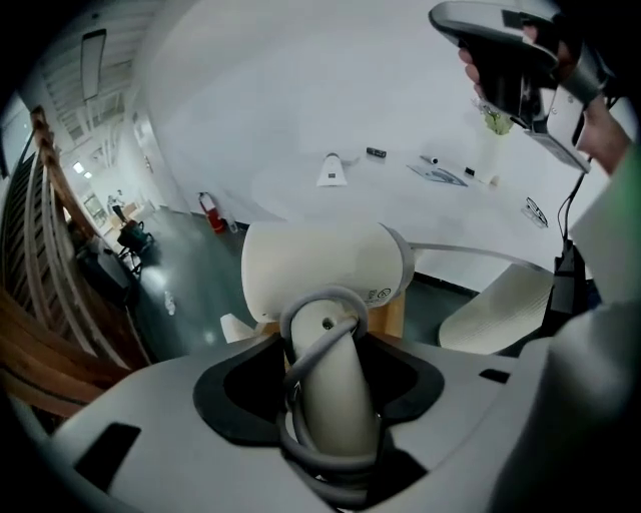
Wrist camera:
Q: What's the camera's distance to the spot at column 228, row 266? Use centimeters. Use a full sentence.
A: The estimated depth of the spot at column 228, row 266 from the camera is 117.4 centimeters.
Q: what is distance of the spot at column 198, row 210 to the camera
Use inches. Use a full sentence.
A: Looking through the camera, the spot at column 198, row 210 is about 67.2 inches away.
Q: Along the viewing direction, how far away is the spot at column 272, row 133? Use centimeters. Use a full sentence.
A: The spot at column 272, row 133 has a depth from the camera of 67.7 centimeters.
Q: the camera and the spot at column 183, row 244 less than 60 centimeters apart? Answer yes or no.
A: no
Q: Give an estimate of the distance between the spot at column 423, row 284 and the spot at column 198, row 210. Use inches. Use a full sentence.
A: Measured point to point, the spot at column 423, row 284 and the spot at column 198, row 210 are 104.5 inches apart.
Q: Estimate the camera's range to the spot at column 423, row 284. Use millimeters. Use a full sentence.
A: Looking through the camera, the spot at column 423, row 284 is about 968 millimeters away.
